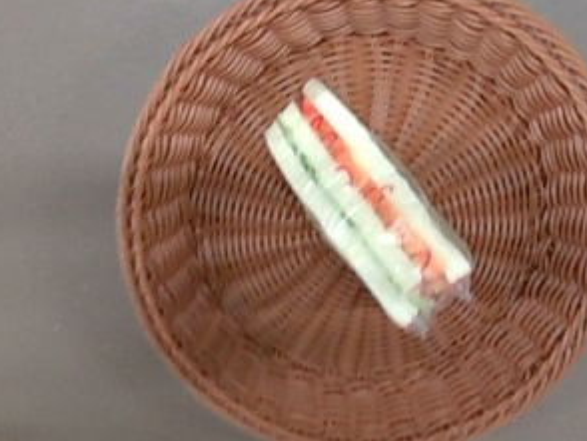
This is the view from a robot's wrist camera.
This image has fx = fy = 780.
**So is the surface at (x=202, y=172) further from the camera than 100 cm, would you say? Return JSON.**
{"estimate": false}

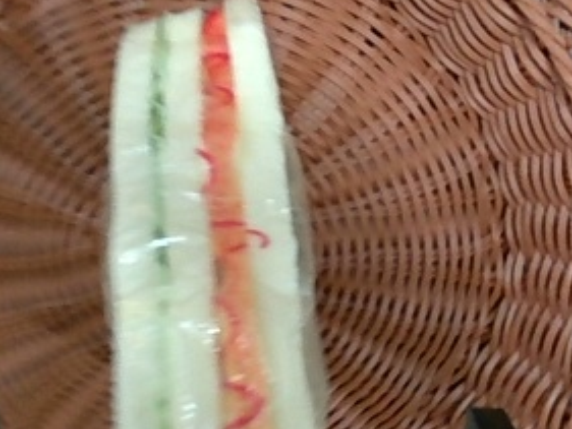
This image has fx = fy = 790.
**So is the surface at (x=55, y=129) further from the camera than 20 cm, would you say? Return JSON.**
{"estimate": true}

